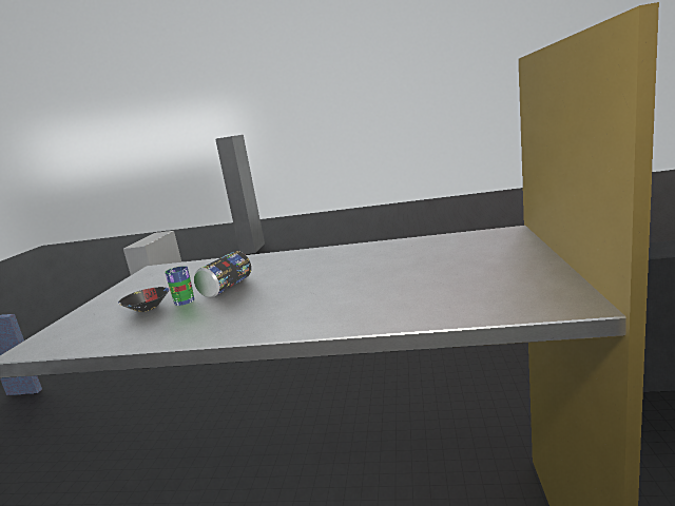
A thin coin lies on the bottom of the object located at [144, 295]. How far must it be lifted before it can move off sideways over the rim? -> 2.0 cm.
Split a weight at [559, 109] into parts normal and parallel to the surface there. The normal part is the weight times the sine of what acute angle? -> 0 deg.
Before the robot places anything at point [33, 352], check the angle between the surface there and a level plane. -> 0 deg.
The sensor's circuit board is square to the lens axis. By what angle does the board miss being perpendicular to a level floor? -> 16 deg.
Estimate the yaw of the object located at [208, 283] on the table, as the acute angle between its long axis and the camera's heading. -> 27 deg.
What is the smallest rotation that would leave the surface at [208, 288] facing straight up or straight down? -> 90 deg.
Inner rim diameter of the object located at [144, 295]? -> 9.5 cm.
